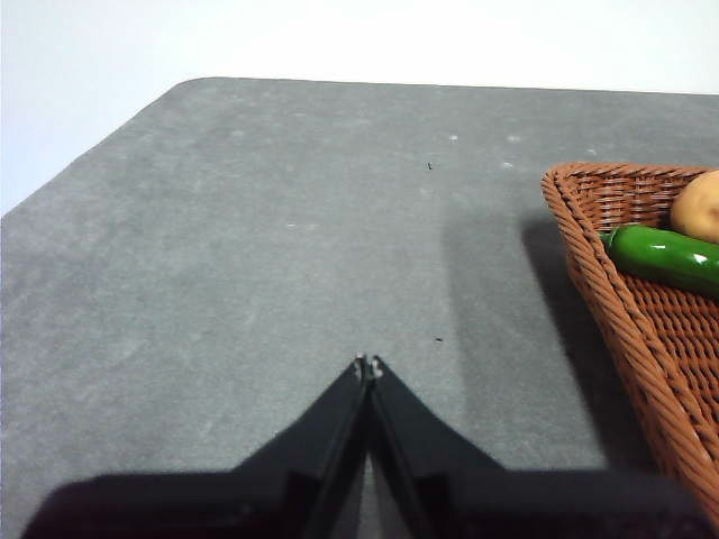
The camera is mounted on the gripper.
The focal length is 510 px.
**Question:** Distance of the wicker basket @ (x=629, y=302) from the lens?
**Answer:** roughly 0.230m

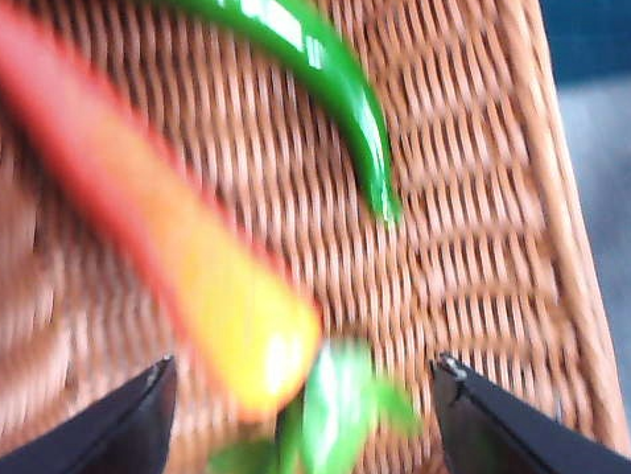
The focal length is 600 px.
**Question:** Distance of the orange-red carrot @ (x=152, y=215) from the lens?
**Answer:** roughly 0.175m

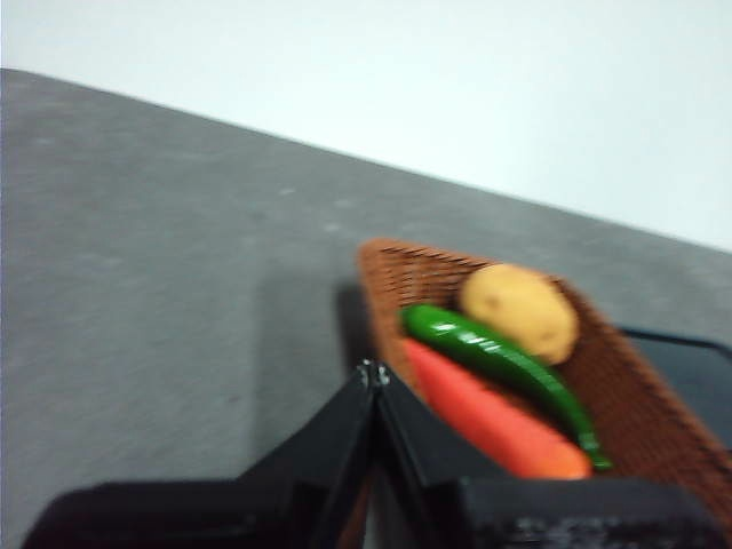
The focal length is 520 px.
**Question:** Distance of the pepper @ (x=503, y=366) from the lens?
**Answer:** roughly 0.356m

